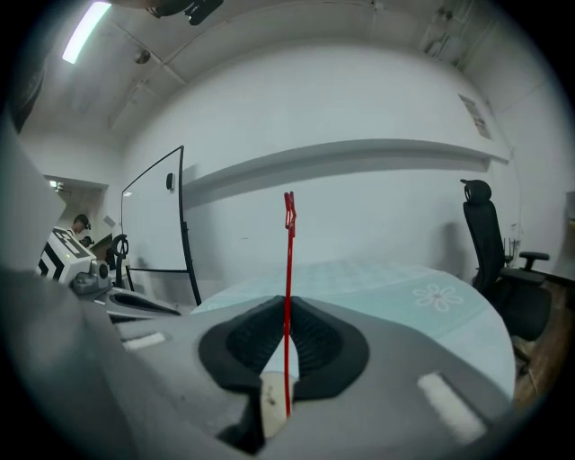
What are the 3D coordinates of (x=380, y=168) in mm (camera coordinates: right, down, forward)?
(667, -435, 836)

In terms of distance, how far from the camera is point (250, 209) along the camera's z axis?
3.265ft

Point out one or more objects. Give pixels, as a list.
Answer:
- star stick (287,270)

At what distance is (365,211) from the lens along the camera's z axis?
2.827 feet

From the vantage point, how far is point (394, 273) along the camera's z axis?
0.506m

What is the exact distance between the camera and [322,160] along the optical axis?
35.63 inches

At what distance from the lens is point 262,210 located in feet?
3.213

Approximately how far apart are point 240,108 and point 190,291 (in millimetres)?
1723

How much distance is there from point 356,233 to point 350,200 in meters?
0.225

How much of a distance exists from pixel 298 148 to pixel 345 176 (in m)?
0.375

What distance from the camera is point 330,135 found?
73.9 centimetres

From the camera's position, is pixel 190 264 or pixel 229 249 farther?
pixel 229 249

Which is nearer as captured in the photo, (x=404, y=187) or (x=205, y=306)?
(x=205, y=306)

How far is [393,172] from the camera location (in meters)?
0.819

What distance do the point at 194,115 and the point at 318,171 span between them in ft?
4.363

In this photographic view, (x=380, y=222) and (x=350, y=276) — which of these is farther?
(x=380, y=222)

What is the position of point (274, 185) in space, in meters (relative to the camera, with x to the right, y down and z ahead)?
(-0.106, -0.311, 0.963)

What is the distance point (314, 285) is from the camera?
1.885 feet
